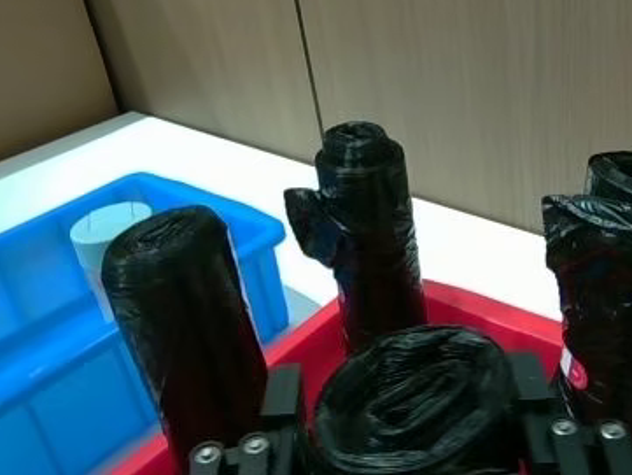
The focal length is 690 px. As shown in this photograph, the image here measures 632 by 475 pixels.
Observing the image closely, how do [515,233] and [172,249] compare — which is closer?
[172,249]

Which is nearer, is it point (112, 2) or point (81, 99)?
point (112, 2)

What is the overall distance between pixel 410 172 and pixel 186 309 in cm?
37.0

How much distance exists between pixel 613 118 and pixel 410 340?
1.038 ft

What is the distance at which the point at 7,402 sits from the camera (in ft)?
1.102

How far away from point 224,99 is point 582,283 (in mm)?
573

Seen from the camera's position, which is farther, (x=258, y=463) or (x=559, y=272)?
(x=559, y=272)

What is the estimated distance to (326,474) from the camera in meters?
0.138

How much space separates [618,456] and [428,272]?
356mm

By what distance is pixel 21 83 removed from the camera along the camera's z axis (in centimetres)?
85.6

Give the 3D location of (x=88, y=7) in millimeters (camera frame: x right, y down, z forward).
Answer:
(-289, -293, 884)

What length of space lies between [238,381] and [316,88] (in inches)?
16.13

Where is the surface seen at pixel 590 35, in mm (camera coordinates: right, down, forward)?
(165, -121, 390)

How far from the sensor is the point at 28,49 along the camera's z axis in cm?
84.8

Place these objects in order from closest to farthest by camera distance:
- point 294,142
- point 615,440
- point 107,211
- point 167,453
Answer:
point 615,440, point 167,453, point 107,211, point 294,142

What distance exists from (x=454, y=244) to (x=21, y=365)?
0.303 metres

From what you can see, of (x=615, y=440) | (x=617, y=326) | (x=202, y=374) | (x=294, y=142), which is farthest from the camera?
(x=294, y=142)

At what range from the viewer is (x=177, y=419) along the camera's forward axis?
0.249 m

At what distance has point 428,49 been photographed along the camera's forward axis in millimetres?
492

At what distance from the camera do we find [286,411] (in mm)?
152

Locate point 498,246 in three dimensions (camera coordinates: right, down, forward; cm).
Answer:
(13.3, 0.6, 49.4)

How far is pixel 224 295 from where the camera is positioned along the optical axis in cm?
23.5

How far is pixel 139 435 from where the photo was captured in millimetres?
397
